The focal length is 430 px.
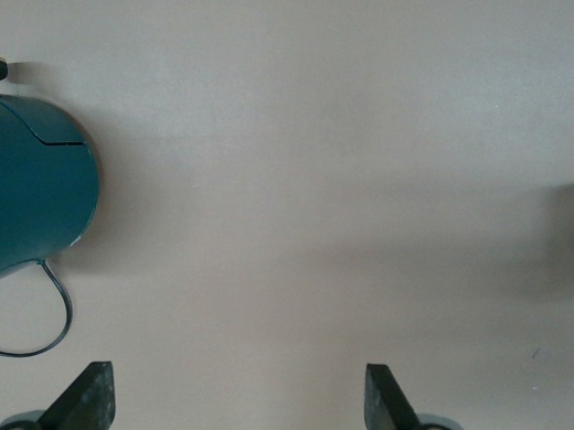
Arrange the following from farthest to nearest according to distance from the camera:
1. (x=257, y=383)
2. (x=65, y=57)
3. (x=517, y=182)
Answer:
(x=257, y=383), (x=517, y=182), (x=65, y=57)

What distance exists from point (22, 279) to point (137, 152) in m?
0.267

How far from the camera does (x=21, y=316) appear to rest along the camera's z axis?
0.631m

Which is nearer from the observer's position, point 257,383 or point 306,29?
point 306,29

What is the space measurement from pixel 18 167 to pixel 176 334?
1.100 feet

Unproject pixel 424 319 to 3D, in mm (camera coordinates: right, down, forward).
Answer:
(204, 156, 642)

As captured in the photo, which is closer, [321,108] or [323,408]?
[321,108]

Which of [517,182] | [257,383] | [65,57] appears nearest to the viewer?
[65,57]

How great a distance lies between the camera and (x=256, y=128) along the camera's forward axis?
59.4cm

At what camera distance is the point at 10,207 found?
1.318ft

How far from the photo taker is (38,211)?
0.449 meters

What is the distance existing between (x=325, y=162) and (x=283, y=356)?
0.299 metres

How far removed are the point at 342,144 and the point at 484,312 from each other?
0.326 m

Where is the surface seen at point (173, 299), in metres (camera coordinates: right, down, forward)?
(-0.170, 0.127, 0.630)

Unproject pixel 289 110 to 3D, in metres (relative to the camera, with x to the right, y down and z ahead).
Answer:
(0.003, -0.142, 0.591)

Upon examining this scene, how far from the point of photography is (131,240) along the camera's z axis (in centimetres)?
61.5

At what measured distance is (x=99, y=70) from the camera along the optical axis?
0.576 metres

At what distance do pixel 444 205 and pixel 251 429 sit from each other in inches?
17.88

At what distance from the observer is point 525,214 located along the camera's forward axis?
620mm

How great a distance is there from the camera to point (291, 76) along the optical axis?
0.584 metres

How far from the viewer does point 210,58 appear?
1.896ft

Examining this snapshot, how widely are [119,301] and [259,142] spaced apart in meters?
0.317
